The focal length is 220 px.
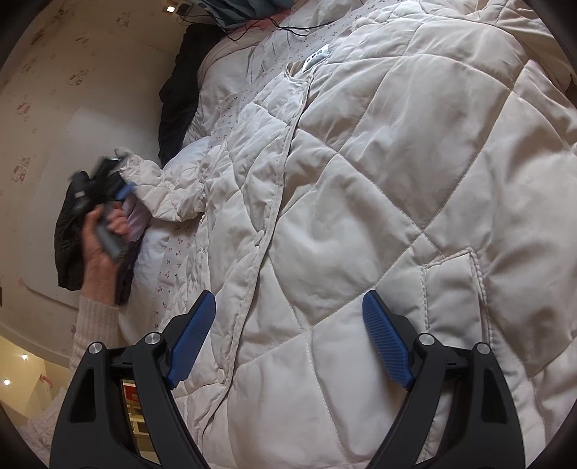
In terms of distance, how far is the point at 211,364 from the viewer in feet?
0.60

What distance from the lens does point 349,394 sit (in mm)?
92

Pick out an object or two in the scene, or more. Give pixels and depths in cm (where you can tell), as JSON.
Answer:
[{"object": "thin cable", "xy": [288, 30]}, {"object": "pale knit sleeve", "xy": [94, 324]}, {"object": "lilac garment", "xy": [139, 220], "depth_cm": 48.3}, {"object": "patch pocket", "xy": [454, 288], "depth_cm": 7.4}, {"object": "cream quilted coat", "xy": [379, 188], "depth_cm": 11.2}]

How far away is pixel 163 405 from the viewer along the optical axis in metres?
0.04

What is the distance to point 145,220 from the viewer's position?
495 mm

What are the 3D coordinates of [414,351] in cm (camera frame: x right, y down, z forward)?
(4.6, 4.2, 6.4)

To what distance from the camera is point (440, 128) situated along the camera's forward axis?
0.09m

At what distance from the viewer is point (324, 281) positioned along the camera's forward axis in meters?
0.12

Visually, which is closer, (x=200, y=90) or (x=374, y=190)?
(x=374, y=190)

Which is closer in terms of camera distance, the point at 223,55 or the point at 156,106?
the point at 223,55

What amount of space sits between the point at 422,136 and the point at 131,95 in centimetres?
117.9

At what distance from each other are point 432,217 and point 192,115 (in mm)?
839

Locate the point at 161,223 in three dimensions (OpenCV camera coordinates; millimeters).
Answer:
(-313, -35, 495)

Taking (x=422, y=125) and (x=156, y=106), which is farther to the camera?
(x=156, y=106)

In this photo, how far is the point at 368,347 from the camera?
95 millimetres

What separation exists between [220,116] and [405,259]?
2.230 feet

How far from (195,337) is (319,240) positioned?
0.09m

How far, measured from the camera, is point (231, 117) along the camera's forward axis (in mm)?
544
